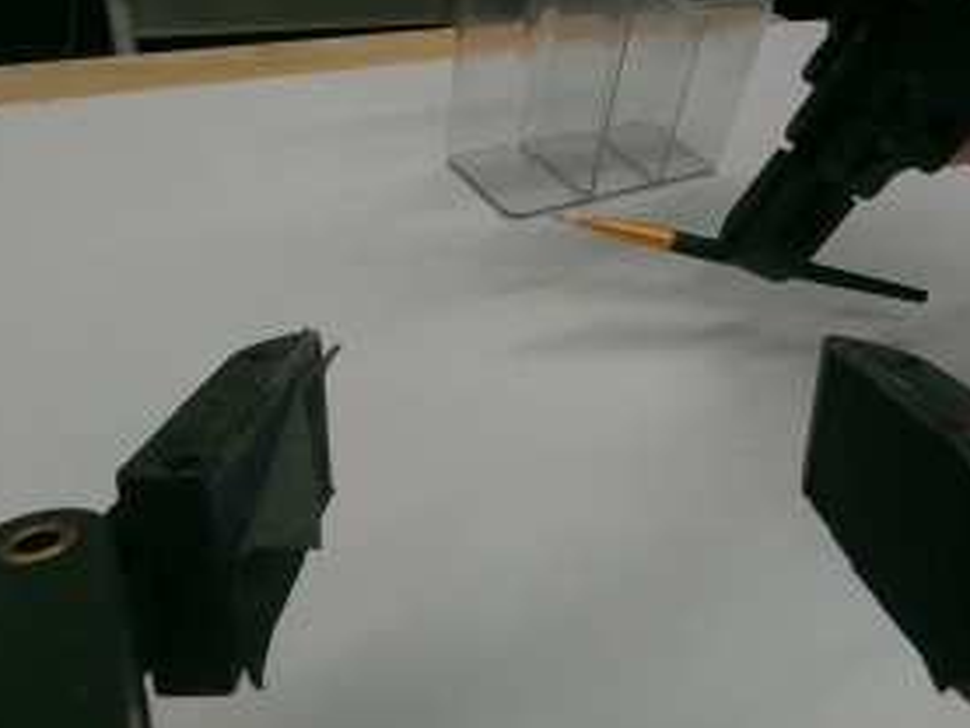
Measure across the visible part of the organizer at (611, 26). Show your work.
Actual size ≈ 13.2 cm
Opposite edges: (456, 73), (747, 73)
Size in pixels = 747 − 456 = 291 px
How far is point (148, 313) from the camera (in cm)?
25.6
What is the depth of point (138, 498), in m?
0.07
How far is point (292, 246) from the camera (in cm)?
29.5
